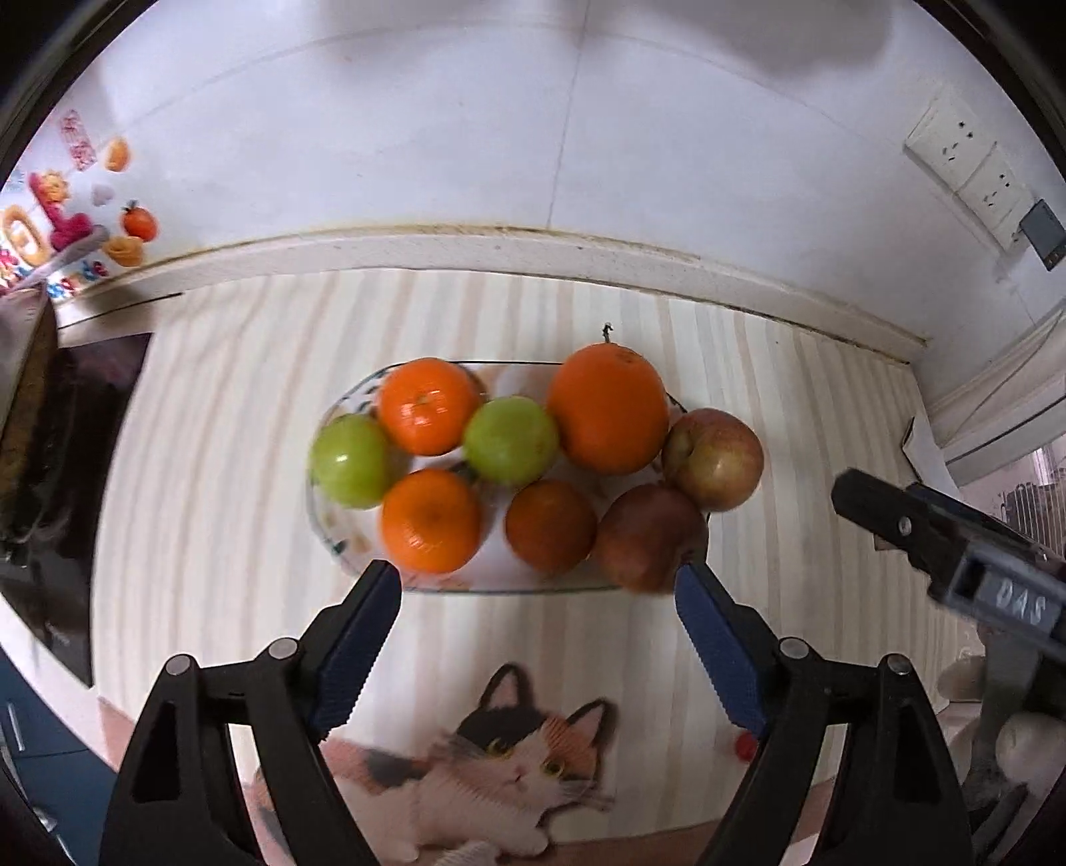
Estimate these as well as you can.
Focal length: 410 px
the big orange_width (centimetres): 7.1
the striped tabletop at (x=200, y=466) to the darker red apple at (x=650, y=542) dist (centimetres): 35.5
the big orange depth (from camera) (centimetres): 23.0
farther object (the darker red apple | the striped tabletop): striped tabletop
